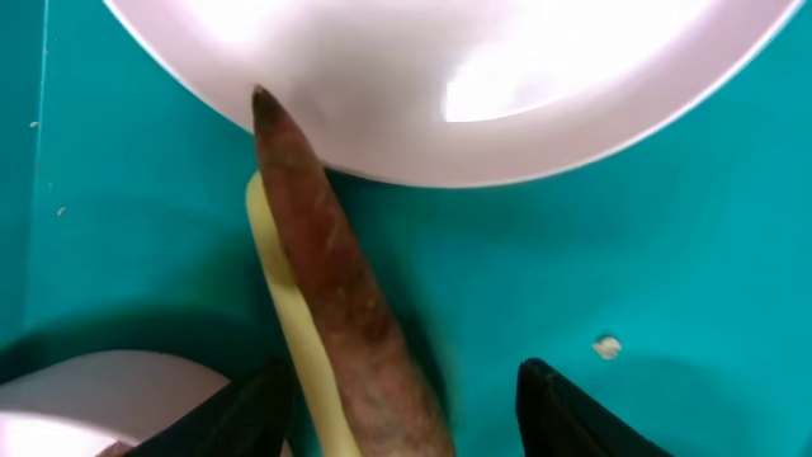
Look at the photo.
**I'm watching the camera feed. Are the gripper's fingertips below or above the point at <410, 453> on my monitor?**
above

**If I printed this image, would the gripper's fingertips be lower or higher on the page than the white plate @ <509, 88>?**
lower

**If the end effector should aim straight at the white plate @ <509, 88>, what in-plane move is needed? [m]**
0.03 m right and 0.06 m up

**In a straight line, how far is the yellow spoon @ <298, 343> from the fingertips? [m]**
0.04 m

